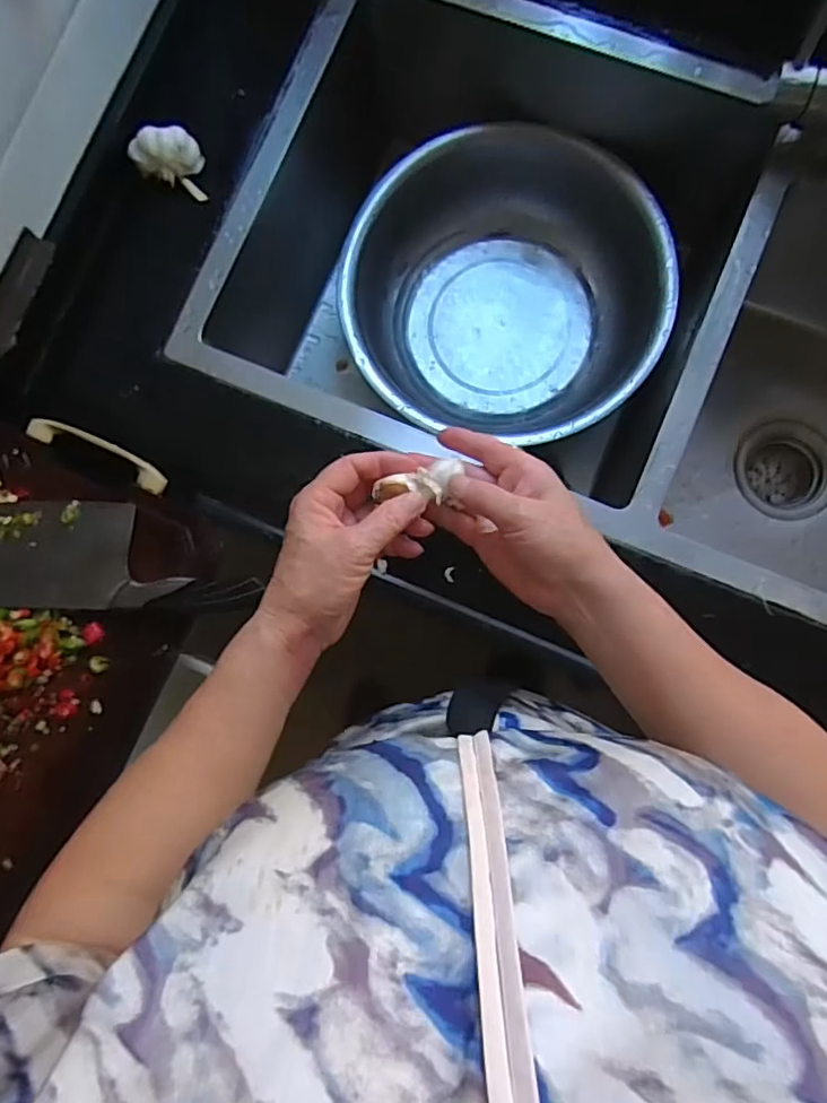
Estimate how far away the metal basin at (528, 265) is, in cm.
68.7
